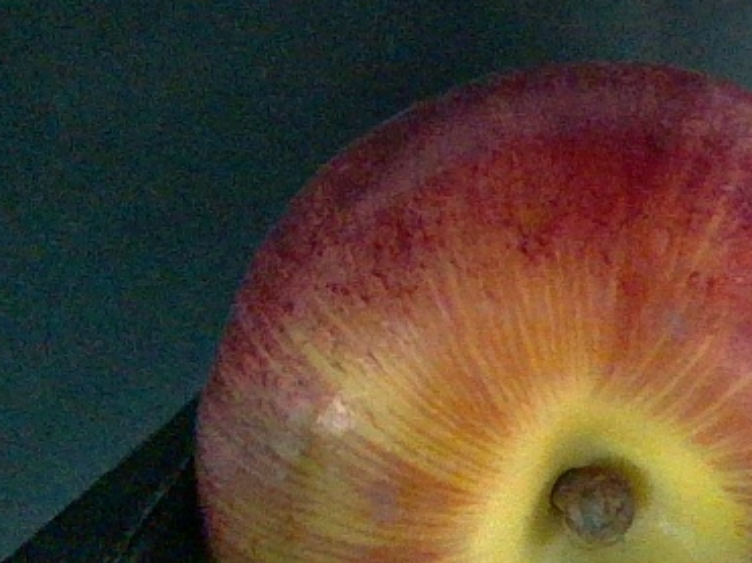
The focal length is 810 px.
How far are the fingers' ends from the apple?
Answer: 3.6 cm
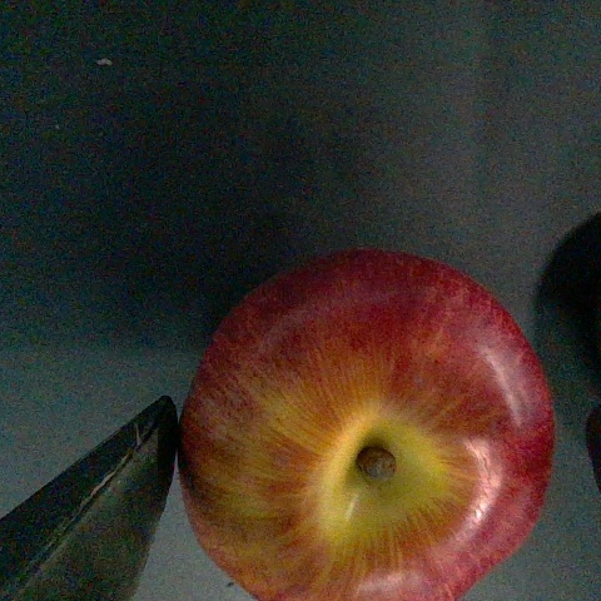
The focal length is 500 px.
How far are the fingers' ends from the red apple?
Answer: 1.3 cm
